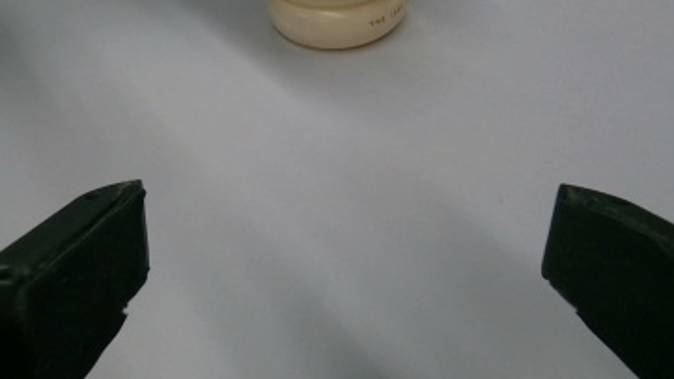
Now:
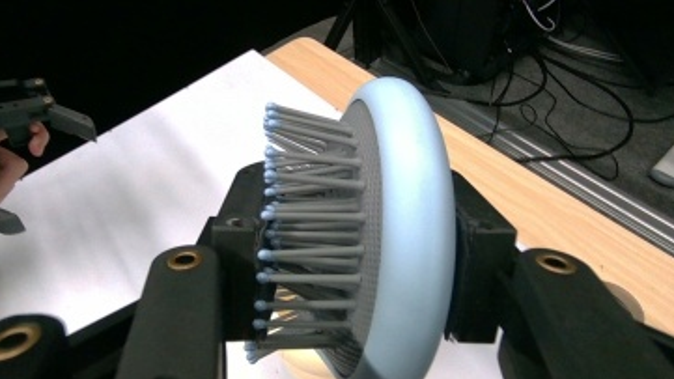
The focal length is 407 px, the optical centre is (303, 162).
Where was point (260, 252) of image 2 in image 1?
moved
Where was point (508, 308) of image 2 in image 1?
on the gripper
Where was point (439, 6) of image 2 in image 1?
out of view
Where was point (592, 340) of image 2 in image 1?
on the gripper
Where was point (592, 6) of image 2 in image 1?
out of view
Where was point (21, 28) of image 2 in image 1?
out of view
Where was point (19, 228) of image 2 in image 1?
out of view
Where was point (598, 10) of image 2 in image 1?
out of view
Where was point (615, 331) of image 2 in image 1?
on the gripper
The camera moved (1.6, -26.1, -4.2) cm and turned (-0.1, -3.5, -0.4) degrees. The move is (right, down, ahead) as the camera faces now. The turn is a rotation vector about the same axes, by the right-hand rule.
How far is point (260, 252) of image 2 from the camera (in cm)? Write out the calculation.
Same point in image 1: it moved, so can't triangulate
Estimated depth ≈ 7.6 cm
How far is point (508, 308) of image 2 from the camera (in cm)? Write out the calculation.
Same point in image 1: it moves with the camera, so can't triangulate
Estimated depth ≈ 6.9 cm
